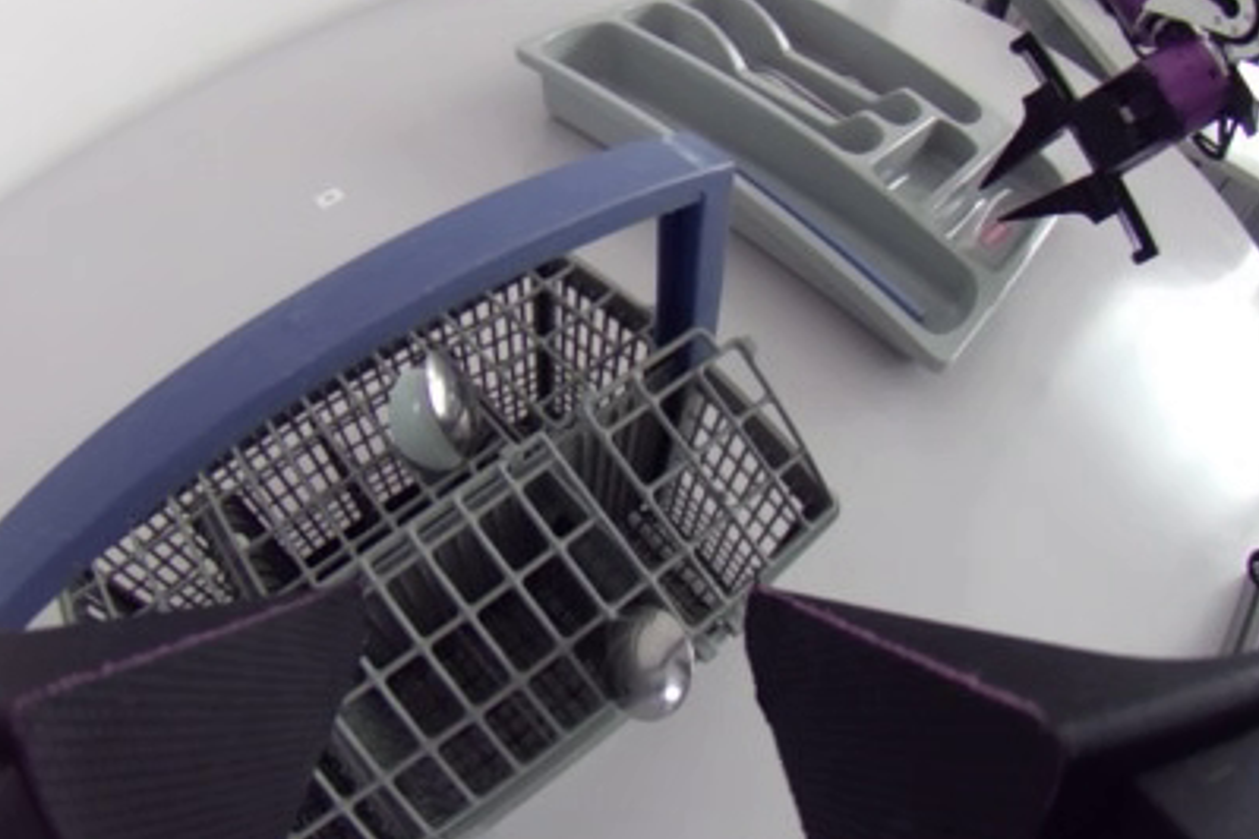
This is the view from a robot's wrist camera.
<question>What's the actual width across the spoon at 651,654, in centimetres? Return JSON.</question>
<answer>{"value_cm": 2.0}</answer>
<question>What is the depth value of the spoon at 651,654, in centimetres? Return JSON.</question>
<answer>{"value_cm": 16.2}</answer>
